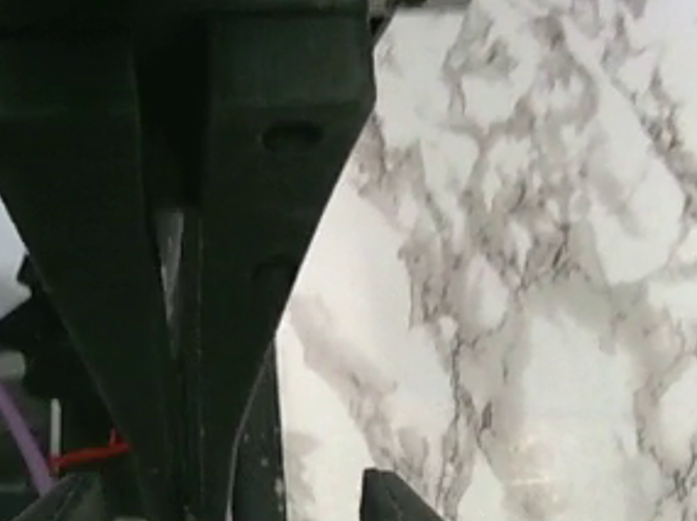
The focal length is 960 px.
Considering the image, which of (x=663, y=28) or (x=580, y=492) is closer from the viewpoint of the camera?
(x=580, y=492)

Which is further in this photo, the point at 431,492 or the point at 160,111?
the point at 431,492

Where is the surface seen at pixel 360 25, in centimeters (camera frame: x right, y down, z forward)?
(0.1, -2.9, 12.4)

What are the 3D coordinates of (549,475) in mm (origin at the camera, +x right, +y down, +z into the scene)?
(94, 102, 452)

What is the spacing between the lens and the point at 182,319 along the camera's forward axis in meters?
0.16

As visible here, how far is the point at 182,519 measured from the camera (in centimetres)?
17.9

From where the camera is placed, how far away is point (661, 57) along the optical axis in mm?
577

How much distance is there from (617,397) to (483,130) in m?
0.17

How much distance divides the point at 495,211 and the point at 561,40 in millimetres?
127

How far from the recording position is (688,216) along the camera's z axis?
0.52 meters

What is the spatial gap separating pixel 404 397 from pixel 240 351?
32.4 cm

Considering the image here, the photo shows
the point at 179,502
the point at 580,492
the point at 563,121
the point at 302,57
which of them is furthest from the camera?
the point at 563,121

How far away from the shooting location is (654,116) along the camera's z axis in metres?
0.56

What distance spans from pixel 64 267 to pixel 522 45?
0.49 m

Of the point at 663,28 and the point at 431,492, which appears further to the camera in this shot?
the point at 663,28

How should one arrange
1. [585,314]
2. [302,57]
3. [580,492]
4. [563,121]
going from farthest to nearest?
[563,121]
[585,314]
[580,492]
[302,57]

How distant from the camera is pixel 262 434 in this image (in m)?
0.48

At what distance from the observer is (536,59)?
0.58 m

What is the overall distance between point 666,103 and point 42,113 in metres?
0.50

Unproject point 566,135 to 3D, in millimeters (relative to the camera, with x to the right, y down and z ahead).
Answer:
(120, -68, 554)

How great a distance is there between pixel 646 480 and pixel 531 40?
275 mm

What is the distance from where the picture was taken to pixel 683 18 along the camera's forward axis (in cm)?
59.1

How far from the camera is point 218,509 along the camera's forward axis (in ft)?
0.59
